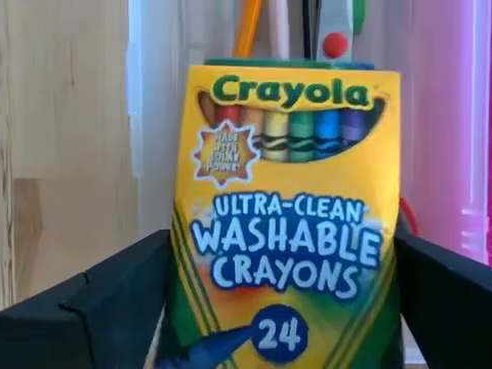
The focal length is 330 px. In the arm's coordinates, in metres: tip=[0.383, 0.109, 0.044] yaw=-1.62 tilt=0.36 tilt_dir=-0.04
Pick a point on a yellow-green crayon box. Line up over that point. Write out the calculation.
Yellow-green crayon box: pixel (282, 300)
Going straight down, the gripper lands at: (280, 242)
Error right in the picture: about -0.001 m
Error up in the picture: about -0.011 m
Picture right, in the arm's axes = (cos(yaw), sin(yaw)) = (cos(-1.62), sin(-1.62)) = (-0.049, -0.999)
Picture up, in the arm's axes = (-sin(yaw), cos(yaw)) = (0.999, -0.049)
Move = error right * picture right + error up * picture up = -0.001 * (-0.049, -0.999) + (-0.011) * (0.999, -0.049) = (-0.011, 0.002) m
Goal = tip + move = (0.383, 0.109) + (-0.011, 0.002) = (0.372, 0.111) m
Length of the move = sqrt((-0.011)^2 + 0.002^2) = 0.011 m
Lined up before moving (within 0.02 m)? 0.011 < 0.02, so yes
